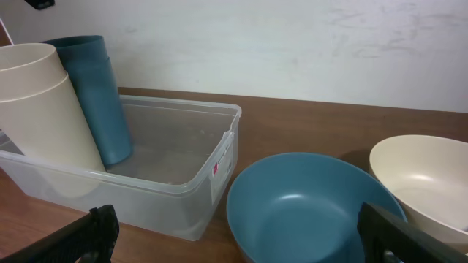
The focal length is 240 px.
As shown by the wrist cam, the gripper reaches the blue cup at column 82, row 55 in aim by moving up.
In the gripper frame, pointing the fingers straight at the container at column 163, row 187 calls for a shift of 6.6 centimeters left and 7.1 centimeters down.
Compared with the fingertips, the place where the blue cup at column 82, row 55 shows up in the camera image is higher.
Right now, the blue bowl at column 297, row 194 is 23.8 centimeters from the gripper tips.
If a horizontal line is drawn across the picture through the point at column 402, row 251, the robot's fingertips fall above it.
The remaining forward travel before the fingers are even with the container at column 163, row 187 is 11.0 centimeters.
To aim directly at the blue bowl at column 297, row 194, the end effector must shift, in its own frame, down.
